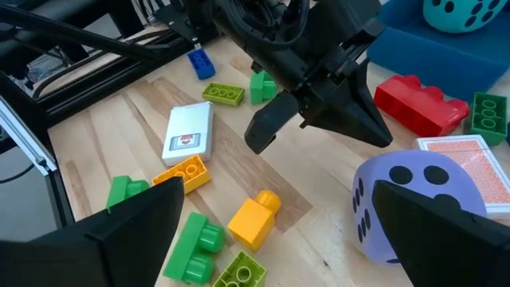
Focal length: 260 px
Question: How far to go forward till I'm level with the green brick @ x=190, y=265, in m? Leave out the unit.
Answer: 0.091

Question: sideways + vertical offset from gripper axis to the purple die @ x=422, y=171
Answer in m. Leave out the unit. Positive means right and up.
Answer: [+0.125, -0.038]

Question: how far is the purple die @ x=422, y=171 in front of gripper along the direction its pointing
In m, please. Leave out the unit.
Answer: 0.094

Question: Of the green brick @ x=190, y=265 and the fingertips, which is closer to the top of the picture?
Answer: the fingertips

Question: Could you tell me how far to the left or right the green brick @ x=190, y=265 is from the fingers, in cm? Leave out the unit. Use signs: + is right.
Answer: -7.2

